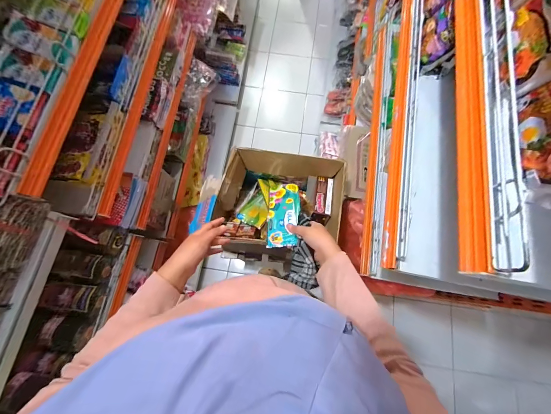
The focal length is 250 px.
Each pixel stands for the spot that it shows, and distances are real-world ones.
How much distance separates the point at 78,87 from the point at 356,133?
80.9 centimetres

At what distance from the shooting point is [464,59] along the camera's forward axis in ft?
1.244

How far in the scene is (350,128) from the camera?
92.4cm

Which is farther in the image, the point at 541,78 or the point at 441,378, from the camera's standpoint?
the point at 441,378

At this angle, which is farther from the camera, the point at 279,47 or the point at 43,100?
the point at 279,47

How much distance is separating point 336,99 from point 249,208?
1023 mm

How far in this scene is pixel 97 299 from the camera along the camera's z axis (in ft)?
2.427

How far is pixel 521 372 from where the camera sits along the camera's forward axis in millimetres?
1264

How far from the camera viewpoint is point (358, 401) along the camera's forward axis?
184 millimetres

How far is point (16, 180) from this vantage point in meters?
0.462

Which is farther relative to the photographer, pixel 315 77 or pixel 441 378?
pixel 315 77

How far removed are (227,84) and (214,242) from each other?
121.2 centimetres

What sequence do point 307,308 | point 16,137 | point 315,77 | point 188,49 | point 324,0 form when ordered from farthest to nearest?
point 324,0, point 315,77, point 188,49, point 16,137, point 307,308

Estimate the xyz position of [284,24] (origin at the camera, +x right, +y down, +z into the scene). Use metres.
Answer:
(0.061, -1.281, 1.753)

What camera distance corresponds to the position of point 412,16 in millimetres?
620

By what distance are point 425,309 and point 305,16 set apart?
2.098m

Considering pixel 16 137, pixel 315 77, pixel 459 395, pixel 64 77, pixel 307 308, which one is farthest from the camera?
pixel 315 77

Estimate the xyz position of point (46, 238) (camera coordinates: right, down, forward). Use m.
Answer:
(-0.490, 0.068, 0.535)

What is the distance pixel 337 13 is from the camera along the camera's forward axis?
66.04 inches

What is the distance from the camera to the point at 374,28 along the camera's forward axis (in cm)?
105.0

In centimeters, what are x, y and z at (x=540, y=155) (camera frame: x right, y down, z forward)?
(29.8, -5.8, 28.1)

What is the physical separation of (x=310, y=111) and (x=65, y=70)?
50.24 inches

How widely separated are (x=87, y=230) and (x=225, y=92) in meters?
1.069
